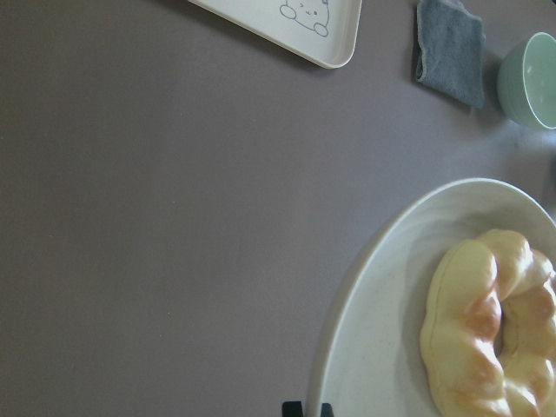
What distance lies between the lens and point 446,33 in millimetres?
521

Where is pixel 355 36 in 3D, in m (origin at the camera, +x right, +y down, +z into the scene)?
(0.083, -0.187, 0.432)

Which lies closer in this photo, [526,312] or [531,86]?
[526,312]

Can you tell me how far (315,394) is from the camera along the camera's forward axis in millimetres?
143

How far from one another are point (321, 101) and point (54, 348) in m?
0.326

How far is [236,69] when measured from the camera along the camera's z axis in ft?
1.221

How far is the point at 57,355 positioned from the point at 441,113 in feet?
1.626

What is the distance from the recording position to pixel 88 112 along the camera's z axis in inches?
12.06

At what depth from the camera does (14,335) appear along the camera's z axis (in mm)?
279

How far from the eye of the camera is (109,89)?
314 millimetres

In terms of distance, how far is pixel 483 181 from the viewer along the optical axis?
204 millimetres

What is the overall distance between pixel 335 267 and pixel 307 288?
41mm

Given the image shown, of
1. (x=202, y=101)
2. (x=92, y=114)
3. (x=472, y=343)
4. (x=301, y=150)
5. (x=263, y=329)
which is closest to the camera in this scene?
(x=472, y=343)

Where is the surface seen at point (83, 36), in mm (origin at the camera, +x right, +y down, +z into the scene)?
(-147, -133, 305)

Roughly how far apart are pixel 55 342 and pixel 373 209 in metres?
0.330

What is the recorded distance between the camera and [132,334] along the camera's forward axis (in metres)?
0.320

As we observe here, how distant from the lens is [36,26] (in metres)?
0.289

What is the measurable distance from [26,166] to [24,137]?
0.066 feet

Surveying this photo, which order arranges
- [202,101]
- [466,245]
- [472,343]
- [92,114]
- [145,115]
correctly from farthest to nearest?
[202,101]
[145,115]
[92,114]
[466,245]
[472,343]

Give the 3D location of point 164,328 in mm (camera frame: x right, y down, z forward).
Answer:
(-94, 97, 333)

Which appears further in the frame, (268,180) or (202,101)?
(268,180)

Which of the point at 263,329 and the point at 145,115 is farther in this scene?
the point at 263,329

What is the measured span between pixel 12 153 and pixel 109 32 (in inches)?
4.64
